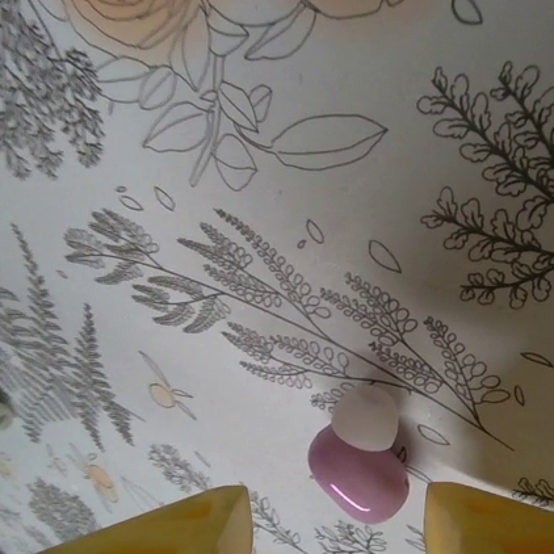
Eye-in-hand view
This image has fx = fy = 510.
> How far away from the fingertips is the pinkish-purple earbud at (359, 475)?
Around 0.7 cm.
